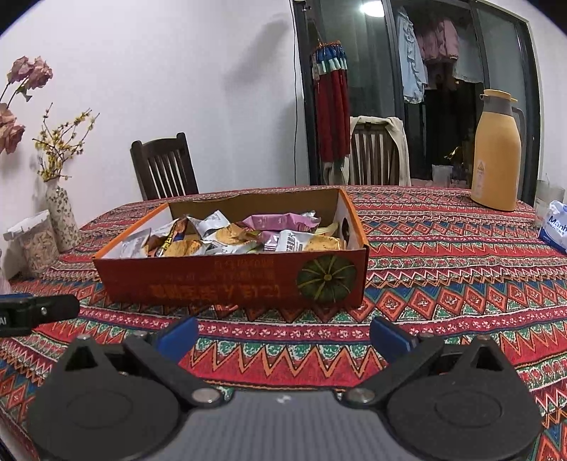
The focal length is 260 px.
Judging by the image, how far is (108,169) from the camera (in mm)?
760

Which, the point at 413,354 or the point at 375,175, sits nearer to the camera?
the point at 413,354

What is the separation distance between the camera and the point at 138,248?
0.306 meters

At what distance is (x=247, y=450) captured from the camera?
39 mm

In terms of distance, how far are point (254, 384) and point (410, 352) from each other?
0.154 meters

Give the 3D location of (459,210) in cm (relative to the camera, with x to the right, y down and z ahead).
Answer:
(40.4, -10.7, 50.8)

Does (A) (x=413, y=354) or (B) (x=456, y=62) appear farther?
(B) (x=456, y=62)

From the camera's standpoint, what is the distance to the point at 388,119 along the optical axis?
1.429 metres

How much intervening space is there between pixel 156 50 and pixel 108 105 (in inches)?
18.60

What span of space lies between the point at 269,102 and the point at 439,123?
260.8 centimetres

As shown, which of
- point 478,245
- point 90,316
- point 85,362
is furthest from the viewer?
point 478,245

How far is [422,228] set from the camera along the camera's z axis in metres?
0.430

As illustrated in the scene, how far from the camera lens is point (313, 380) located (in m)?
0.193

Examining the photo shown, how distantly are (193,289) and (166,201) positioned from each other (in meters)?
0.633

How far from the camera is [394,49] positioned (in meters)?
1.477

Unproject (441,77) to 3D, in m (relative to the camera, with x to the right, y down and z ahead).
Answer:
(1.896, -2.170, 2.217)

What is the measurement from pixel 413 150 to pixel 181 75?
9.689ft

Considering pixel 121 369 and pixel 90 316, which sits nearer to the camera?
pixel 121 369

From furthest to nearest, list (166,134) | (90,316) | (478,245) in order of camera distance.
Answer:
(166,134) > (478,245) > (90,316)

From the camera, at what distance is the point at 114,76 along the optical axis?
0.679 metres

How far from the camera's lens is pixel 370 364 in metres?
0.199

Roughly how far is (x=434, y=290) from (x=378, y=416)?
276 millimetres

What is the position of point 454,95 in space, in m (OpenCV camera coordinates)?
(2.379, -2.239, 2.597)
